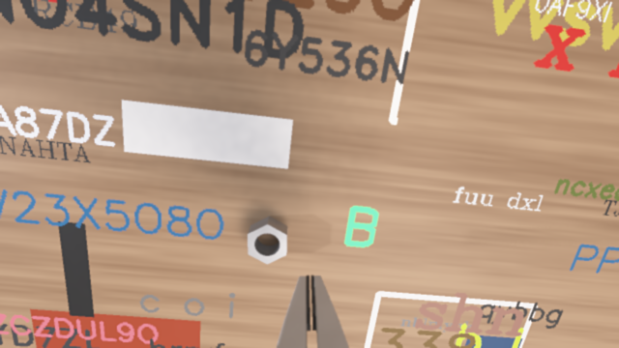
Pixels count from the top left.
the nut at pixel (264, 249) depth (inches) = 6.1
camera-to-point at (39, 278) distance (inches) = 6.4
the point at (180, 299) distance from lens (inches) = 6.6
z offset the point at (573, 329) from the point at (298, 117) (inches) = 1.6
